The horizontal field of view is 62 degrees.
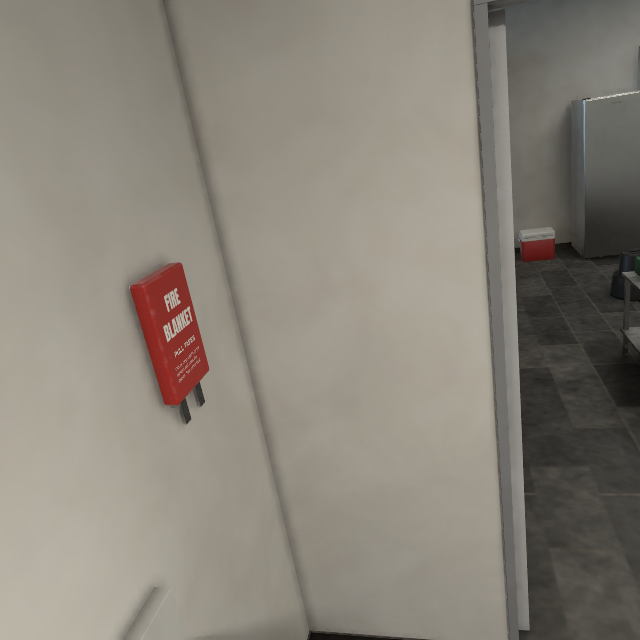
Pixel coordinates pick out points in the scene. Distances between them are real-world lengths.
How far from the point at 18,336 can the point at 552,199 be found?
6693mm

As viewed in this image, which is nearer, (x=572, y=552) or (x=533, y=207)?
(x=572, y=552)

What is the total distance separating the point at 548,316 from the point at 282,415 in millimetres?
3713

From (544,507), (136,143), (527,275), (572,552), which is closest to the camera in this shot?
(136,143)

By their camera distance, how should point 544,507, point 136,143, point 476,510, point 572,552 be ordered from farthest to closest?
1. point 544,507
2. point 572,552
3. point 476,510
4. point 136,143

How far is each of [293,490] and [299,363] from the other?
0.498 m

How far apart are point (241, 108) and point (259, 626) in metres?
1.519

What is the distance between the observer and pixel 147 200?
1.206 meters

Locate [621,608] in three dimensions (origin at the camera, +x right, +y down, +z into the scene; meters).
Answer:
(1.158, 1.108, 2.029)

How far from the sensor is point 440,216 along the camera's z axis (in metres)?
1.394

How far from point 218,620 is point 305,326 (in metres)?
0.824

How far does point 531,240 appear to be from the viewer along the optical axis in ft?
20.463

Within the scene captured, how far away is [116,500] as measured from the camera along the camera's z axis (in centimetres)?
102.1

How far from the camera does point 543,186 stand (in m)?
6.416

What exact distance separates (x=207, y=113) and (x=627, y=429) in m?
2.887

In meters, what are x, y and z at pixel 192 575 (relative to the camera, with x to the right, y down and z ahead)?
(-0.306, 0.614, 1.269)

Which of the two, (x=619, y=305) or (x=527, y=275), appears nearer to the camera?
(x=619, y=305)

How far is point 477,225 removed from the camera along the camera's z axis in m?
1.382

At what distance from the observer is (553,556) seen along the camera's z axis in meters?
2.306

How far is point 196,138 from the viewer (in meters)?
1.455

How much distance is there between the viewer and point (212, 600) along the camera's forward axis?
4.442 ft

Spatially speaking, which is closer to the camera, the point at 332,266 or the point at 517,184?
the point at 332,266

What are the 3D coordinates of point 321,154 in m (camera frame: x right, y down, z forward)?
(0.004, -0.438, 1.400)
